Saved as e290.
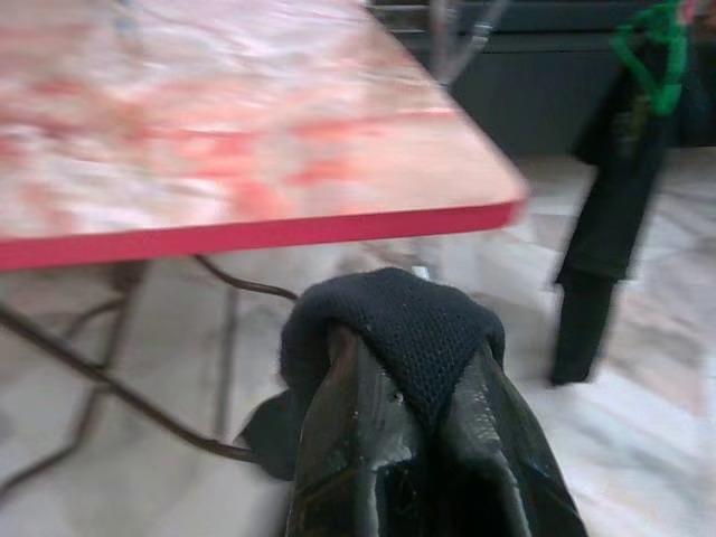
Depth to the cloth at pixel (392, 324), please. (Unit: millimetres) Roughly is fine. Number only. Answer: 74
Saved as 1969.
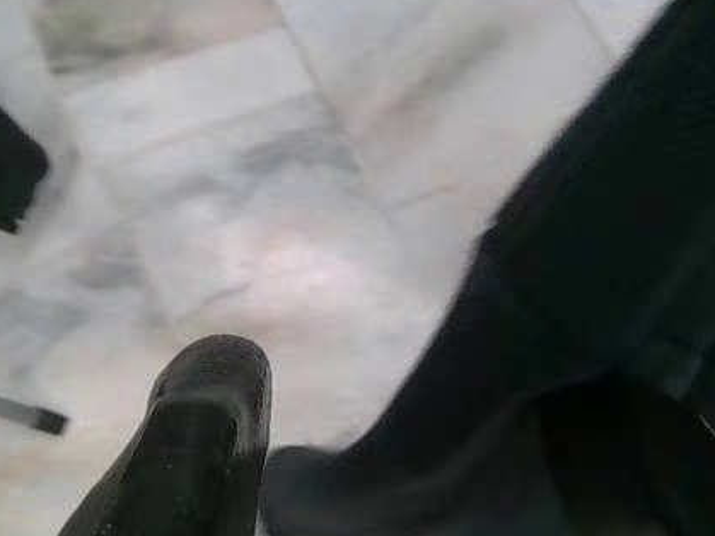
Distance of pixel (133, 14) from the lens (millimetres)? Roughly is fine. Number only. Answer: 956
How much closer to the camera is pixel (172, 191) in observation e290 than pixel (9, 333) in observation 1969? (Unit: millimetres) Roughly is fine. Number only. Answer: 522
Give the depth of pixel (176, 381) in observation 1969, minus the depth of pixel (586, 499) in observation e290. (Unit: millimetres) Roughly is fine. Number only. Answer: -752
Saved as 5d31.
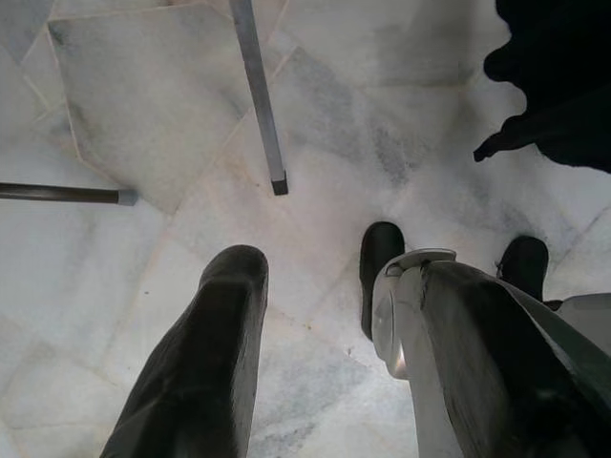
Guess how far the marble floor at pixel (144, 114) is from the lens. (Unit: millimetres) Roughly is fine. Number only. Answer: 617
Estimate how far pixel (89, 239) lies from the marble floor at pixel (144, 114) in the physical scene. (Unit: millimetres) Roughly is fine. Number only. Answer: 221
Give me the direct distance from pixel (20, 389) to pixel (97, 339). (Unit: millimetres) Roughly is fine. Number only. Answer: 160
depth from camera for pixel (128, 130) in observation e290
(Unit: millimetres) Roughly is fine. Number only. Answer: 356
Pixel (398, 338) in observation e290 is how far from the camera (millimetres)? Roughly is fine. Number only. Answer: 72
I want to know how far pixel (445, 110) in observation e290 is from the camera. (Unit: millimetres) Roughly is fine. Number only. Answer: 394
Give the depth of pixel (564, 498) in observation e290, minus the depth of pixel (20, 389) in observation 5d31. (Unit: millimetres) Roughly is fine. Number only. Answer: -593
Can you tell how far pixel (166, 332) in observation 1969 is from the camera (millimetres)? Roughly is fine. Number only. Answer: 797
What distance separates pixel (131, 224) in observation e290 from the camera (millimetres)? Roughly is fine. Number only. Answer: 285
